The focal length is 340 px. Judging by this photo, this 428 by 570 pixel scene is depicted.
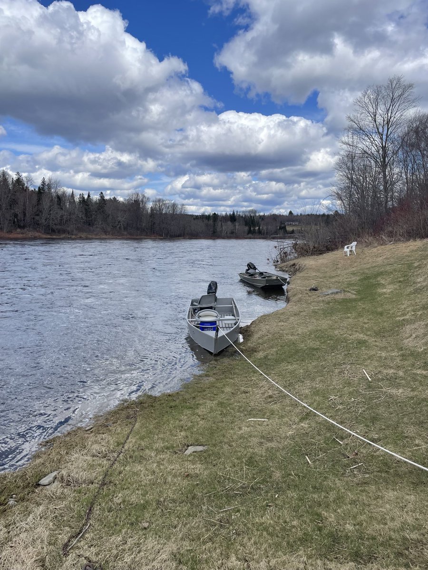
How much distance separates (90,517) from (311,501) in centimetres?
245

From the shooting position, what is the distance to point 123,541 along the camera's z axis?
135 inches

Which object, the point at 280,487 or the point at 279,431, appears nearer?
the point at 280,487

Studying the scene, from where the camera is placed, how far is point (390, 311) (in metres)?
10.8

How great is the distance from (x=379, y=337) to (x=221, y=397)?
15.6 feet

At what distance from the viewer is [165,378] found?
29.4ft

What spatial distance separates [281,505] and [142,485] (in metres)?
1.73

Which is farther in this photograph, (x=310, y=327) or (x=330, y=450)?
(x=310, y=327)

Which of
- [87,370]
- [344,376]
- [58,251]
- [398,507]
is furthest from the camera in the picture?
[58,251]

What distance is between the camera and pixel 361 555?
307 cm

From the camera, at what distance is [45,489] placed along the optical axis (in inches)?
173

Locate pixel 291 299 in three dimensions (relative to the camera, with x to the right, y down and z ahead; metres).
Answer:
(3.83, 0.69, 16.92)

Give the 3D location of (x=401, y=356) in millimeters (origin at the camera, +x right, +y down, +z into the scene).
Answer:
(4144, 1585, 7613)

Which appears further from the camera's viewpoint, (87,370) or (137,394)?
(87,370)

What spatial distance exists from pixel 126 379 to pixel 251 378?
10.7 feet

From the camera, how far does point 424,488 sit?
152 inches

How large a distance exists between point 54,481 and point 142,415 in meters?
2.15

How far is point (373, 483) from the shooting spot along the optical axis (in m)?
4.04

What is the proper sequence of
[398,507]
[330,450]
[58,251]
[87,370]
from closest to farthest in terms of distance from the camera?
[398,507] < [330,450] < [87,370] < [58,251]

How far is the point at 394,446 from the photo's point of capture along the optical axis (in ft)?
15.3

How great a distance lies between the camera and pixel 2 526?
3.77 metres

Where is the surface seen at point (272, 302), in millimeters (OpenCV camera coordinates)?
(3288, 1007, 19406)

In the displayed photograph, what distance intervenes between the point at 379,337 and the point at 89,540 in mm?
8044
